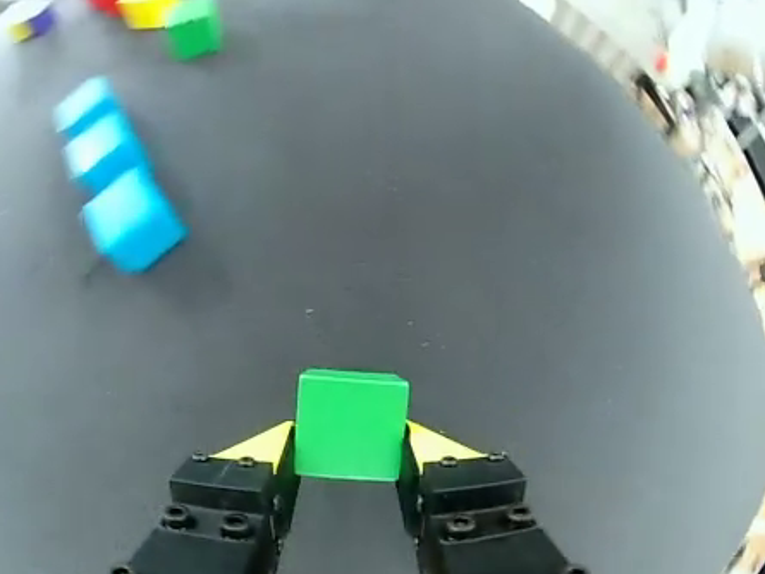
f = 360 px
the green cube near (351, 423) span across - 32 mm
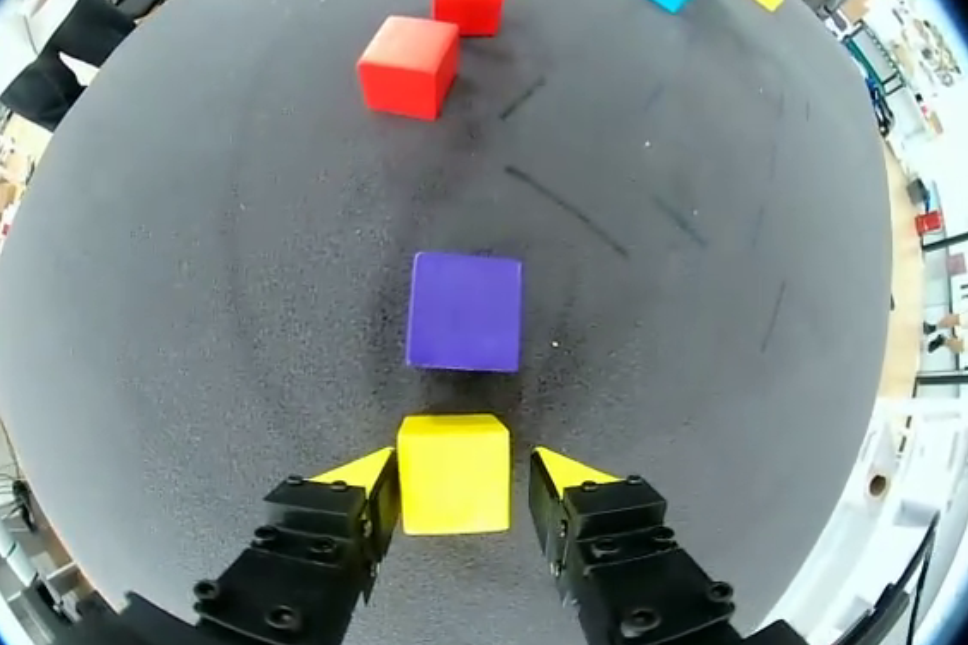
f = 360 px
the purple cube near (464, 311) span across - 29 mm
